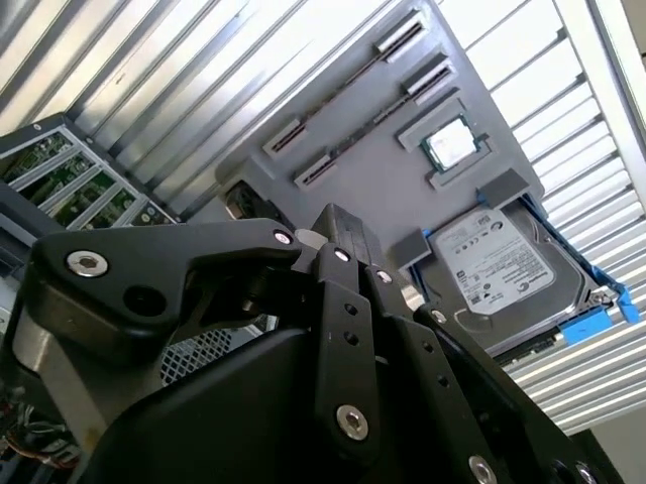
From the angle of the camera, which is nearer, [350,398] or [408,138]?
[350,398]

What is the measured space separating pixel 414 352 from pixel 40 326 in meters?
0.071

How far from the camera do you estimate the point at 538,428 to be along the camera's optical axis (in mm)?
87

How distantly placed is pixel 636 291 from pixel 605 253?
70 millimetres

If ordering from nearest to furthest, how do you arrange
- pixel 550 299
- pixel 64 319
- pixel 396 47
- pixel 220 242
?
pixel 64 319 < pixel 220 242 < pixel 550 299 < pixel 396 47

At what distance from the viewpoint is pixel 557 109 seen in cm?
32.0

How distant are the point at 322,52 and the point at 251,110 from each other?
71mm

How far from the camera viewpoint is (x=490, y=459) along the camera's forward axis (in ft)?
0.223

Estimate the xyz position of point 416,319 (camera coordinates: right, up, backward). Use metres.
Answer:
(0.027, -0.023, -0.116)

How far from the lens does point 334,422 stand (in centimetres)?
6.1

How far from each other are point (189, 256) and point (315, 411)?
4.2 cm

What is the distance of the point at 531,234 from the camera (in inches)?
11.38

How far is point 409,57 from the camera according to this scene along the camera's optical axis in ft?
0.963

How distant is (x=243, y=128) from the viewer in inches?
12.88

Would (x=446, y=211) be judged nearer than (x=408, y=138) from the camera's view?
No

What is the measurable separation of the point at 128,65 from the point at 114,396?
12.25 inches

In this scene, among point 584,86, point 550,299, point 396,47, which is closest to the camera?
point 550,299

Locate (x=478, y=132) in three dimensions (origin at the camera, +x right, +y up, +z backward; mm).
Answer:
(127, 88, -322)

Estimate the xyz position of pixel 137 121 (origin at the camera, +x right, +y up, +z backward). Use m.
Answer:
(-0.150, 0.098, -0.324)

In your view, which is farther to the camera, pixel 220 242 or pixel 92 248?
pixel 220 242

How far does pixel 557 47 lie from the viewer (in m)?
0.297

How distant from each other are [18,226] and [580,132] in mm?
409

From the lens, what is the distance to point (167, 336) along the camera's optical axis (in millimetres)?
66
